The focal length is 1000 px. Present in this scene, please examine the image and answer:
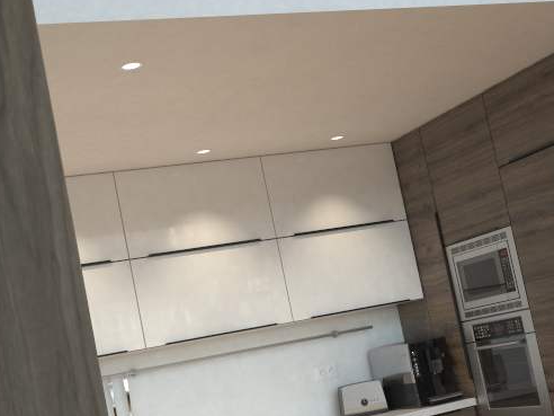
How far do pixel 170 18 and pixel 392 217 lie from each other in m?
2.91

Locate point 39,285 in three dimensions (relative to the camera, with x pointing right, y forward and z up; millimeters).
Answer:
(-134, 558, -44)

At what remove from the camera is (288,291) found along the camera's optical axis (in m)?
5.51

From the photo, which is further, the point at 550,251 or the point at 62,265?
the point at 550,251

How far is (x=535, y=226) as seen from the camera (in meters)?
4.93

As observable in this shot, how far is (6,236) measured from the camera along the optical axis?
1.83 feet

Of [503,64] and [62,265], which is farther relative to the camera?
[503,64]

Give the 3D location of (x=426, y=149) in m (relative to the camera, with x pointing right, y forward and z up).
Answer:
(0.84, 5.69, 0.33)

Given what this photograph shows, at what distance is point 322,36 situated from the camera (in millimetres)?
3760

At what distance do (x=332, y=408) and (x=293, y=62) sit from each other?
2529 millimetres

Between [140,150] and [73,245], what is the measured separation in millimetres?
4393

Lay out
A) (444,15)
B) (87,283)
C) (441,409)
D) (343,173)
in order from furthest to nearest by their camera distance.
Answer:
(343,173)
(441,409)
(87,283)
(444,15)

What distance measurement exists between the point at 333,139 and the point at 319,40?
5.98ft

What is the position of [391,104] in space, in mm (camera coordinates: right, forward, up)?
(568, 5055, 514)

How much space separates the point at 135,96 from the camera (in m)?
4.01

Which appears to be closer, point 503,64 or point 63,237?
point 63,237

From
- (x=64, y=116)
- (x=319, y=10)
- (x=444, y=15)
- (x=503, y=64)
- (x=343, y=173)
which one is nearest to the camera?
(x=319, y=10)

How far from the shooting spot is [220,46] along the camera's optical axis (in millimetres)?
3627

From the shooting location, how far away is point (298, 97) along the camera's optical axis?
4.55 metres

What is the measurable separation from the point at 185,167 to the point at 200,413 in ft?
4.46

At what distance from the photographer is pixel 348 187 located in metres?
5.81

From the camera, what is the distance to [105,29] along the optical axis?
3220 millimetres

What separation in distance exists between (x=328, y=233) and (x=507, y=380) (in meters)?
1.96
